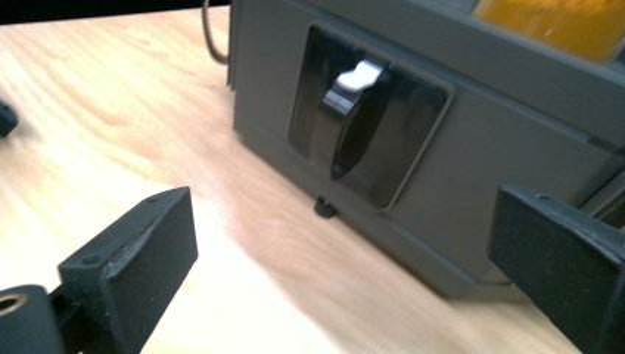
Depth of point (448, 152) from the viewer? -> It's 13.4 cm away.
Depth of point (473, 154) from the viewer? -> It's 12.8 cm away.
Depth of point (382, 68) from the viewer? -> It's 13.5 cm away.
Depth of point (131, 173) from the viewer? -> It's 18.6 cm away.
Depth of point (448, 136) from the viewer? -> It's 13.2 cm away.
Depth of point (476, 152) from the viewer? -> It's 12.7 cm away.
